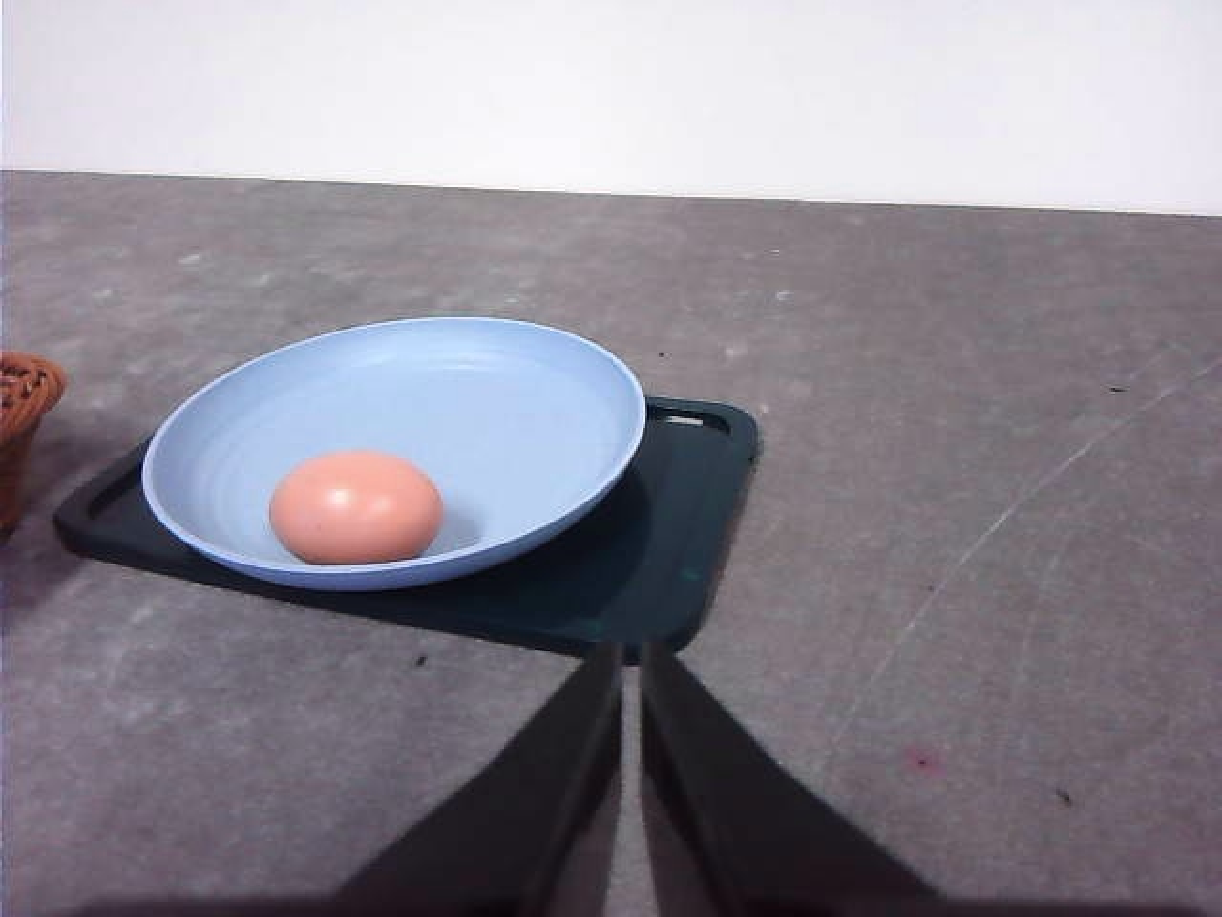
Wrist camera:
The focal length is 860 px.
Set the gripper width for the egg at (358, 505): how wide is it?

About 4.1 cm

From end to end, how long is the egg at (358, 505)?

About 5.9 cm

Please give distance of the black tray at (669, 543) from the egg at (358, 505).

About 11.4 cm

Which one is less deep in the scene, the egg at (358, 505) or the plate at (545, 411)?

The egg

